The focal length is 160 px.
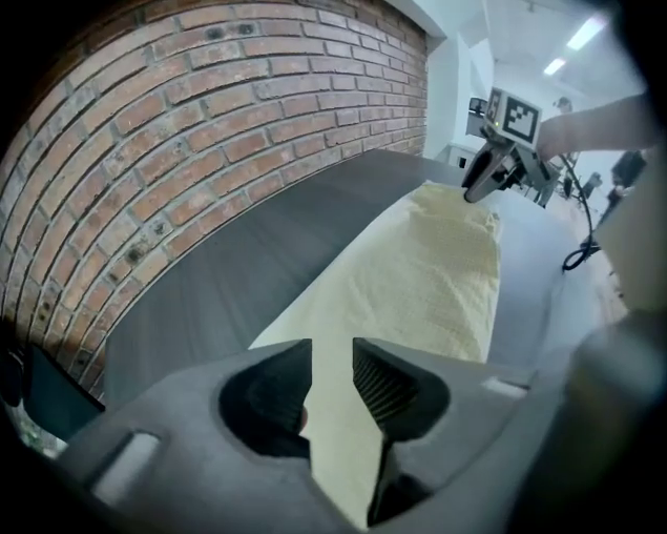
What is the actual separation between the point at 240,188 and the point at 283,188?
0.402ft

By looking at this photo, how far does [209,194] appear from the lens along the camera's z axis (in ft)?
0.976

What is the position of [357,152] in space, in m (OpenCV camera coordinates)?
(0.094, -0.444, 0.535)

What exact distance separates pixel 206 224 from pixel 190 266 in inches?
4.45

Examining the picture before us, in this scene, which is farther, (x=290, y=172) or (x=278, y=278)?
(x=290, y=172)

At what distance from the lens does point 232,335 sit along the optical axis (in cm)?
18.1

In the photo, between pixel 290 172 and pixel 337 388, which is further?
pixel 290 172

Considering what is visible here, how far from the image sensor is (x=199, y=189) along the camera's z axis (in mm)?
275

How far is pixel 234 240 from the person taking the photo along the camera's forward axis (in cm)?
30.9

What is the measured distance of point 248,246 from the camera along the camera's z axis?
11.33 inches

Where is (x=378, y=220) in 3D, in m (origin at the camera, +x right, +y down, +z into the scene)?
(0.081, -0.084, 0.273)

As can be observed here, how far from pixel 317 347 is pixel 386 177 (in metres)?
0.433

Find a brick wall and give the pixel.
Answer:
[207, 113]

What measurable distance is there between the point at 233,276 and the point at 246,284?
0.120ft

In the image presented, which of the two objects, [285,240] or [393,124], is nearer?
[285,240]

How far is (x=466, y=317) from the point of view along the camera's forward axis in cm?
14.9

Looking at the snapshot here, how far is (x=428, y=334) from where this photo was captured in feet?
0.486

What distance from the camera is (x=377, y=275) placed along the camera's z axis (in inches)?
8.01
